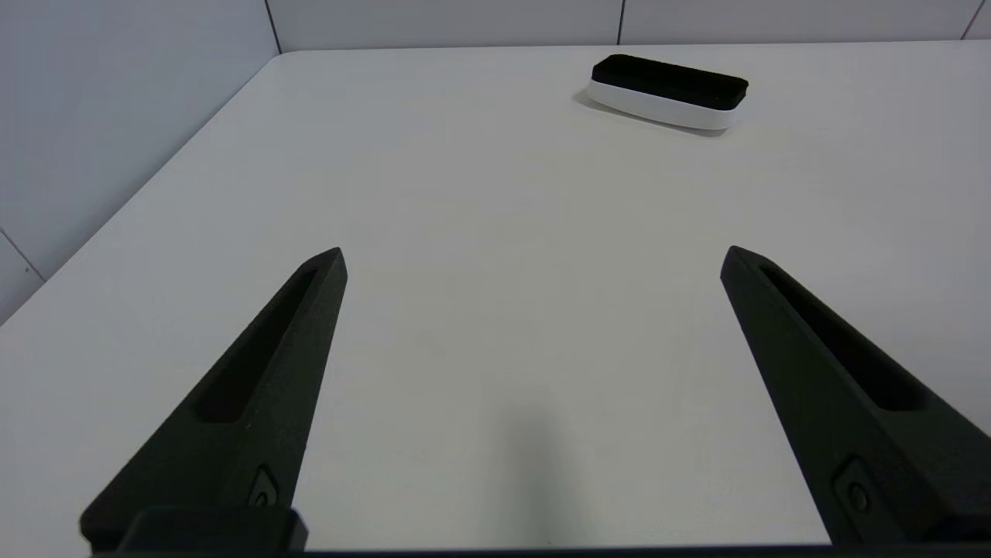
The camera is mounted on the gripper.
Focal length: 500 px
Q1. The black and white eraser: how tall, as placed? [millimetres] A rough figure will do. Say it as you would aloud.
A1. thirty-one millimetres

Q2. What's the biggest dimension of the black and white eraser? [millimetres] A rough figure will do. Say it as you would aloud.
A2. one hundred twenty-three millimetres

